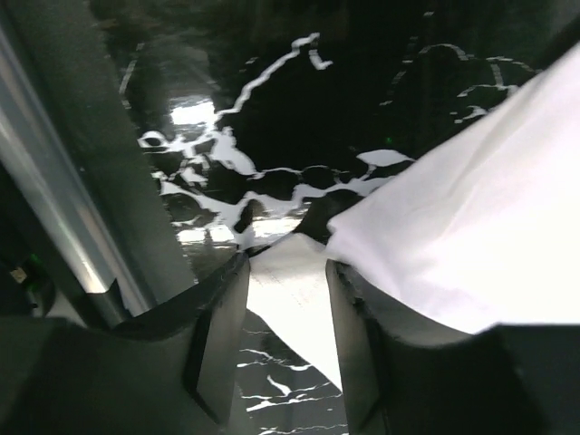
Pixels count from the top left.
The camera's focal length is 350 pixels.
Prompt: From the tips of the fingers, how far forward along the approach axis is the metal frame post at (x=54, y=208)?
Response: That'd be 0.9cm.

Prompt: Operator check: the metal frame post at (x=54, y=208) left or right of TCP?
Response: For the metal frame post at (x=54, y=208), it's left.

